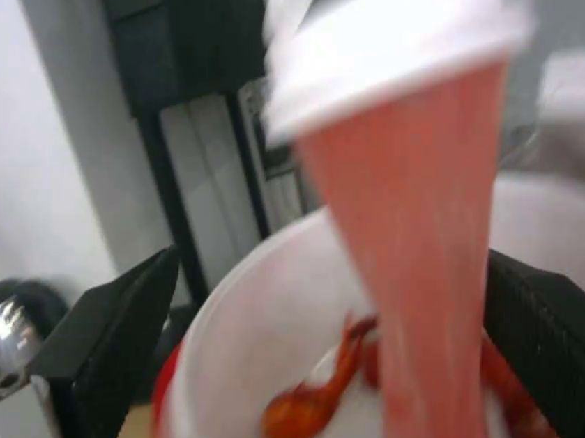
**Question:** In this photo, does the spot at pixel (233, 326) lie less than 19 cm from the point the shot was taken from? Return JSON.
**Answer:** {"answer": false}

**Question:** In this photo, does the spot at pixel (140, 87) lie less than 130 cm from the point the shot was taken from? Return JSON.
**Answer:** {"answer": true}

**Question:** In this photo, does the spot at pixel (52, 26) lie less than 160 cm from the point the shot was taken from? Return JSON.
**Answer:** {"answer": true}

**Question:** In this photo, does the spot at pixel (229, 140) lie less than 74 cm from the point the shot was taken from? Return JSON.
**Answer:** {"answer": false}

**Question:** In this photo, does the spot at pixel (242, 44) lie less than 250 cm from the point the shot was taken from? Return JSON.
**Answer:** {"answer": true}

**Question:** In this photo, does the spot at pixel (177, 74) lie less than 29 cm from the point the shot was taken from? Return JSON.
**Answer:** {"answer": false}

